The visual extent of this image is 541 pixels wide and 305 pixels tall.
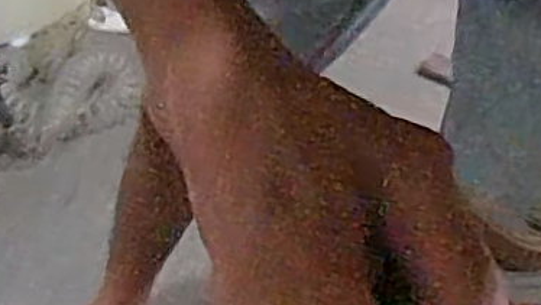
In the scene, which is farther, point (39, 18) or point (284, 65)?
point (39, 18)

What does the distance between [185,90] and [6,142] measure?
3.418ft

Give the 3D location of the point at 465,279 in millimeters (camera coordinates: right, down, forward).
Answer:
(51, 34, 229)

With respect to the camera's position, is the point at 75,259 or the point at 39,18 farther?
the point at 39,18

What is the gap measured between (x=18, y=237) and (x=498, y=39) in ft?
2.953

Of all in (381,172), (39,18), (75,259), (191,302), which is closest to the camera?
(381,172)

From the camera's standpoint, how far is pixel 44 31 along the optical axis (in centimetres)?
151.1

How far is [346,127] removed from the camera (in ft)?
0.803

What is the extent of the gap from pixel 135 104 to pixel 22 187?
26.8cm

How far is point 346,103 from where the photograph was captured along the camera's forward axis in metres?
0.248

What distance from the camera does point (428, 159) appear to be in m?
0.237

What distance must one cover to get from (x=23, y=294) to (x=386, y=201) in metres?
1.054

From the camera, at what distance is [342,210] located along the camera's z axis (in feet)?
0.776

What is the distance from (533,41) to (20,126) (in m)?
0.929

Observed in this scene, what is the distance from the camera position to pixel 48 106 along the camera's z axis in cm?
131.4

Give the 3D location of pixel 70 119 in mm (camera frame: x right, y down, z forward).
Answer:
(-332, -54, 1315)

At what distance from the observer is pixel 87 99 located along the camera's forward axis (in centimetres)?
134.9

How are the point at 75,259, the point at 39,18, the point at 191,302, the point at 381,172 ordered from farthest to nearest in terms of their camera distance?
the point at 39,18 → the point at 75,259 → the point at 191,302 → the point at 381,172

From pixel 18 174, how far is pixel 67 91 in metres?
0.183

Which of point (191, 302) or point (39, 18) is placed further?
point (39, 18)

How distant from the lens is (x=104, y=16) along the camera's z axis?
1.543 metres

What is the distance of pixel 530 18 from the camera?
0.499 m

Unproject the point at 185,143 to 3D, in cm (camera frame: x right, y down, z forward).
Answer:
(-2.7, -0.3, 26.1)
